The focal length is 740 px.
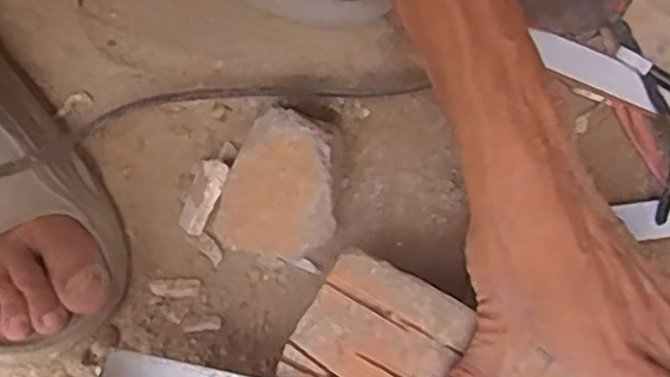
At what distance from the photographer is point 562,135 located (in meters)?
0.314

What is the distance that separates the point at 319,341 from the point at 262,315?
0.101 meters

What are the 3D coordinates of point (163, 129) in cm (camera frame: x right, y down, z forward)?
(-11.0, -3.8, 48.8)

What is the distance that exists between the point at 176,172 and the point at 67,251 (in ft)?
0.285

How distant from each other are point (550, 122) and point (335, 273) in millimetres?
136

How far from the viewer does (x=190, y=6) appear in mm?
517

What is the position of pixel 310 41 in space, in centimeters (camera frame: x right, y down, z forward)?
(-1.6, -9.9, 50.2)

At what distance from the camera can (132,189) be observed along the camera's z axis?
0.478m

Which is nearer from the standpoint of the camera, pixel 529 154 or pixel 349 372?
pixel 529 154

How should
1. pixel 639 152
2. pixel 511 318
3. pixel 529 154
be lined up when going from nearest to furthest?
pixel 529 154 → pixel 511 318 → pixel 639 152

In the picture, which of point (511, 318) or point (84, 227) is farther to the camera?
point (84, 227)

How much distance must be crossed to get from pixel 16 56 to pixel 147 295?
0.179 metres

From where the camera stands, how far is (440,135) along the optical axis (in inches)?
18.86

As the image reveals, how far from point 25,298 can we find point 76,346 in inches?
1.77

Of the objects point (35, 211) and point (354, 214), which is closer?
point (35, 211)

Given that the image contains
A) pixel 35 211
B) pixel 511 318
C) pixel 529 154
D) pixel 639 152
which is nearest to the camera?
pixel 529 154

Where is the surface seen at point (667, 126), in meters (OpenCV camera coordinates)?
(0.216, -0.041, 0.464)

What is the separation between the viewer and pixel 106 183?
1.562 feet

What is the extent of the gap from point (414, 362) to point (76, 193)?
0.220 metres

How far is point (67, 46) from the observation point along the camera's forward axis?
49.6 centimetres

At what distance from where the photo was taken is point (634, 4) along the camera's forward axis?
472 mm

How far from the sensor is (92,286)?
427 mm

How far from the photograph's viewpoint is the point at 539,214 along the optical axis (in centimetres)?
30.9
